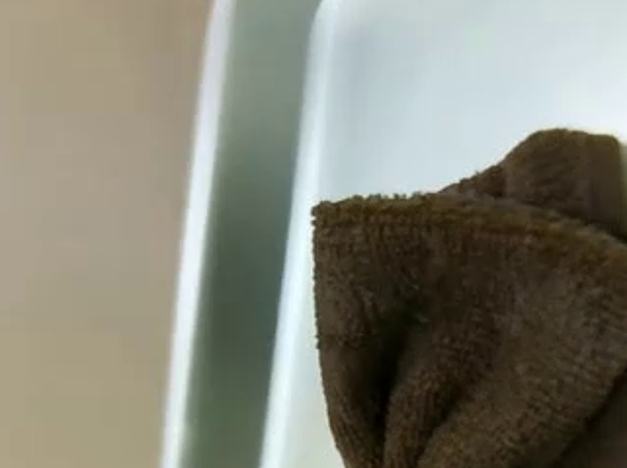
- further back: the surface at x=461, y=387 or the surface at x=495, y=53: The surface at x=495, y=53
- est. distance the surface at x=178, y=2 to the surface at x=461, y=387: 16.3cm
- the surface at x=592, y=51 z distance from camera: 14.7cm
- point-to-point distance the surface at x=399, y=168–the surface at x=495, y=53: 3.7cm
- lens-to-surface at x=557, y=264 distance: 12.4cm
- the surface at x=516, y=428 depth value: 12.1cm
